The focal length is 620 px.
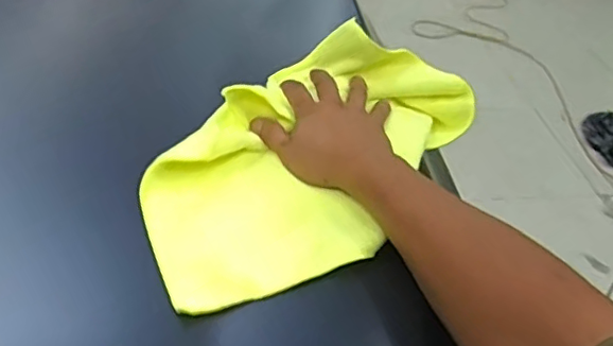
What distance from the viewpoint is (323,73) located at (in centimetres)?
64.3

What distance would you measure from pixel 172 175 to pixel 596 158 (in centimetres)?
237.6

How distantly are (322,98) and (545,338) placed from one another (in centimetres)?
31.3

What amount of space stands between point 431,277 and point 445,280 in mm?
15

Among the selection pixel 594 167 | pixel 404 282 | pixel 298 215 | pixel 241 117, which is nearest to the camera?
pixel 404 282

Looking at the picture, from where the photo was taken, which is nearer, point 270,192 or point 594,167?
point 270,192

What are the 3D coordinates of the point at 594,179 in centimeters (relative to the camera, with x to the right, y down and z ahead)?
(115.7, 2.8, 248.2)

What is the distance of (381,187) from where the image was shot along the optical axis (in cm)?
49.5

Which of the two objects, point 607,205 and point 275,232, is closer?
point 275,232

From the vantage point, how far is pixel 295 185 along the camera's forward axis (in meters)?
0.55

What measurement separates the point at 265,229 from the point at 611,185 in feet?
7.33

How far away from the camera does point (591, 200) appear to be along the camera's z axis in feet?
7.63

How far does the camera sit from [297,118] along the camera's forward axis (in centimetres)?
58.1

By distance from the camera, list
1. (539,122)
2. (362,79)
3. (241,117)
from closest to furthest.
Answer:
1. (241,117)
2. (362,79)
3. (539,122)

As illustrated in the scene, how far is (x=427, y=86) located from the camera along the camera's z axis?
0.66m

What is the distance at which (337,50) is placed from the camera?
24.94 inches

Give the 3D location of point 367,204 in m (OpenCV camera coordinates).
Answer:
(0.050, 0.026, 0.509)

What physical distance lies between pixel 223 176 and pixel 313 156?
0.272ft

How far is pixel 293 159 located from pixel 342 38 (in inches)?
5.99

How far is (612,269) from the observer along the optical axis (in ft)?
6.84

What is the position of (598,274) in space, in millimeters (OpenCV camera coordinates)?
(993, 344, 2101)

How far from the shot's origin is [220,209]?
52.2 cm

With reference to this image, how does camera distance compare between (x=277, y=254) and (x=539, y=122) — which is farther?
(x=539, y=122)
